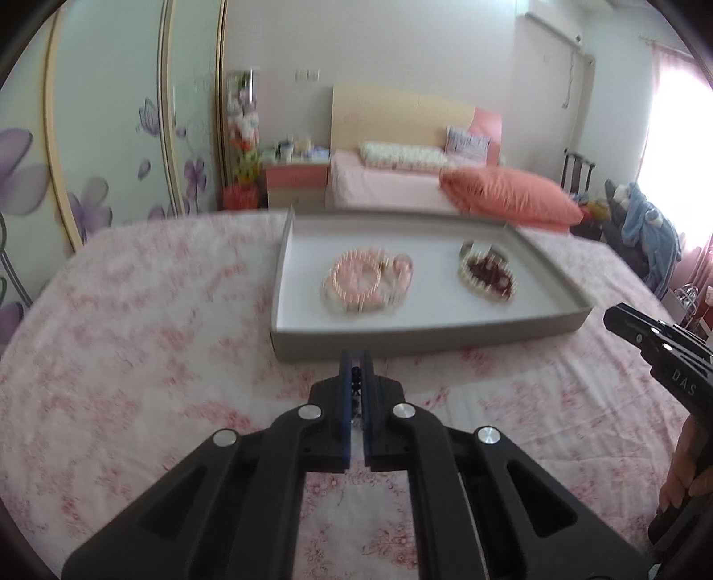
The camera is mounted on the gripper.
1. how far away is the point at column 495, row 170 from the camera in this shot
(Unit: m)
1.197m.
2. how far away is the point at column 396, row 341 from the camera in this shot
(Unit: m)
0.189m.
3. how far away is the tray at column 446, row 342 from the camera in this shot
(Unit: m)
0.200m.
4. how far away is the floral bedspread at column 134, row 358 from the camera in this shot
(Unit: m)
0.173m.
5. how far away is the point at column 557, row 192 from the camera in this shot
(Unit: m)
1.089m.
